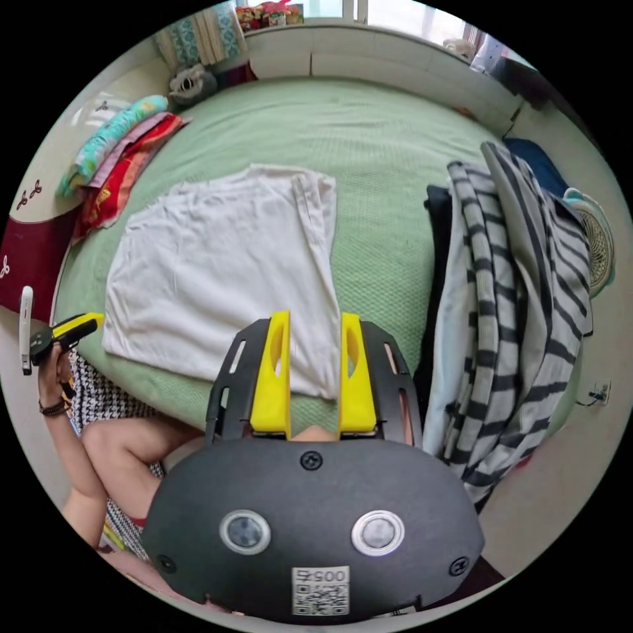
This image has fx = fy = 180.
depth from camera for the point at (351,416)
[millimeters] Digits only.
63
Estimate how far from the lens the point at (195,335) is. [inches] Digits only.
10.2
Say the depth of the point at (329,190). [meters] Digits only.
0.280
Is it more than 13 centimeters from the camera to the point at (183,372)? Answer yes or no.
yes
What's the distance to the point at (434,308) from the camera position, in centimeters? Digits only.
24.1
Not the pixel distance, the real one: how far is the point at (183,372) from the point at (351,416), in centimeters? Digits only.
30.8
